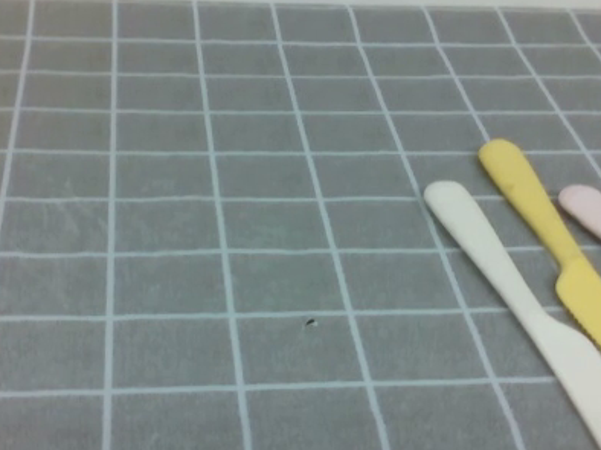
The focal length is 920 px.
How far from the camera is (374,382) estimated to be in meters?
0.340

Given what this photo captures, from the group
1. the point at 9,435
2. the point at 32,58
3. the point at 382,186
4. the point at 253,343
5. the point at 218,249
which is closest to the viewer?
the point at 9,435

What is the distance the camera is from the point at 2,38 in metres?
0.509

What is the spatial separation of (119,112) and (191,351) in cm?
16.8

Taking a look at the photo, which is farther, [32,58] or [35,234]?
[32,58]

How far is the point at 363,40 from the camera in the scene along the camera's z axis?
0.552 metres

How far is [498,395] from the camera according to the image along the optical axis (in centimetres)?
34.2

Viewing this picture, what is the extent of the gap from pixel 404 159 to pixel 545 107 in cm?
10.1

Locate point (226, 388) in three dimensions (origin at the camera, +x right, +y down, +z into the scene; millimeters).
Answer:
(-27, 59, 329)

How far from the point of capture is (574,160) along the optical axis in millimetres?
475

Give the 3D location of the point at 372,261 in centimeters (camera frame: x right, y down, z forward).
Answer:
(3.1, 1.6, 39.5)

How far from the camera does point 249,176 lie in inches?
17.07

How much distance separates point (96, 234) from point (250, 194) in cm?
7.4

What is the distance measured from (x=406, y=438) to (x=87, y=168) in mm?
198

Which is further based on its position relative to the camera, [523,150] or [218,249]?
[523,150]

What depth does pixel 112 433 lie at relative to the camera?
30.7cm

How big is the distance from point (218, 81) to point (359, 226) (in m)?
0.135

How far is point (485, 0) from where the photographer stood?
1.952 feet

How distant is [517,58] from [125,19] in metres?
0.227

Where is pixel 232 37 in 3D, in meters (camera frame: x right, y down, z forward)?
(-0.039, -0.107, 0.538)

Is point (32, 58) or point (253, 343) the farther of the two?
point (32, 58)

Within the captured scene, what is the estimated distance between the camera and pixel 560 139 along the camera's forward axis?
489 mm

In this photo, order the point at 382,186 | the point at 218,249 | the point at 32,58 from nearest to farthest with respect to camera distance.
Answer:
the point at 218,249 → the point at 382,186 → the point at 32,58
